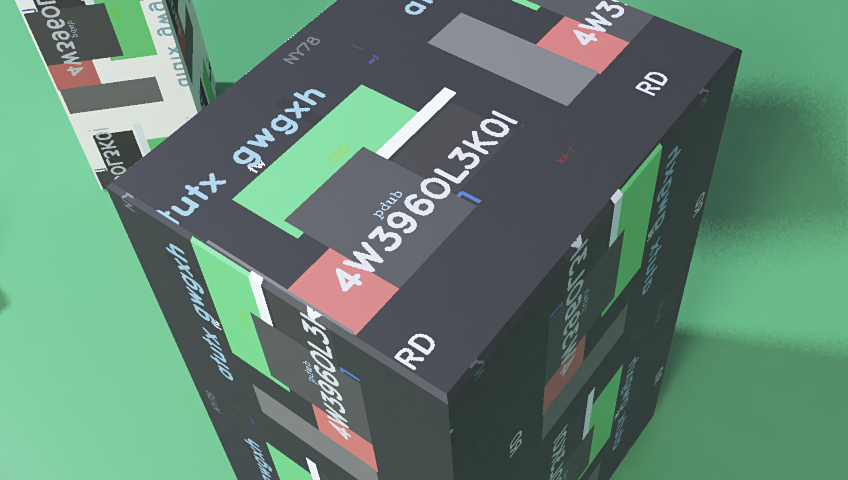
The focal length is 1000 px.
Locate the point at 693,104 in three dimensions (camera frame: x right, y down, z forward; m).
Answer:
(0.043, -0.021, 0.158)

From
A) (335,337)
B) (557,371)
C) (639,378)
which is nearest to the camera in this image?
(335,337)

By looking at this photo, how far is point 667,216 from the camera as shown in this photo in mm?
176

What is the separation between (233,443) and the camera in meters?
0.212

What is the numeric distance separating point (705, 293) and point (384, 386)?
0.171 metres

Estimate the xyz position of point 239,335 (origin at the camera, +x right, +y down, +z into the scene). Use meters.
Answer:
(-0.030, 0.015, 0.162)

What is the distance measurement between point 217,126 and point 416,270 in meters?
0.044

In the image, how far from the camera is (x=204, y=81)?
327 millimetres

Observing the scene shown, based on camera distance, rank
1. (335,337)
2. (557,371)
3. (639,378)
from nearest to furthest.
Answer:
(335,337)
(557,371)
(639,378)

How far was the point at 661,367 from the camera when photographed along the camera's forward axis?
238 mm

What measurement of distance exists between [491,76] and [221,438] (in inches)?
4.03

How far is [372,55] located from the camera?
169mm

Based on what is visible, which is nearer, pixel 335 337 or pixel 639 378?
pixel 335 337

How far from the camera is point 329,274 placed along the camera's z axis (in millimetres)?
140

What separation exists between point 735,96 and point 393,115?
20.8 centimetres

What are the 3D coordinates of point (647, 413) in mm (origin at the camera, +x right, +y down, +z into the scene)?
(56, 44, 252)

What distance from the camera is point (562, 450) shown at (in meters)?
0.192

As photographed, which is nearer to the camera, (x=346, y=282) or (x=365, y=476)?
(x=346, y=282)

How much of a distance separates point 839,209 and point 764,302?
4.4 centimetres

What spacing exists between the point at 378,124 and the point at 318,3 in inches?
9.19

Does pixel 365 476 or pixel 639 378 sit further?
pixel 639 378

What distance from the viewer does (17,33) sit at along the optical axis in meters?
0.378

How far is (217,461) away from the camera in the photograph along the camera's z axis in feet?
0.854
